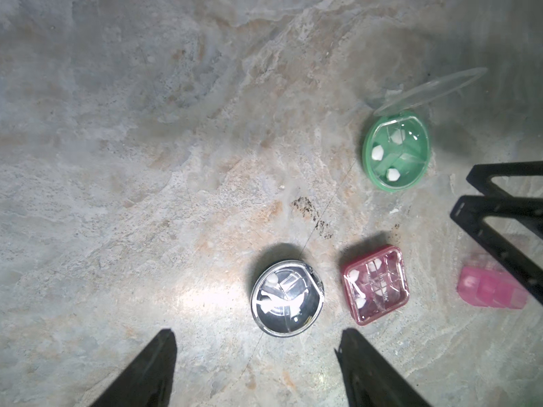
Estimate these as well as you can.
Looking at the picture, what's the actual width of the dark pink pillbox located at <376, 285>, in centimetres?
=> About 7.0 cm, judging by the image.
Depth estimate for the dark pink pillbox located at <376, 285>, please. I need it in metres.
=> It's about 0.243 m away.
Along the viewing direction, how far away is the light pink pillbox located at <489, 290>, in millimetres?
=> About 271 mm.
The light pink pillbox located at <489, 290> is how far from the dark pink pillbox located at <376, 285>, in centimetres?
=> 15.4 cm
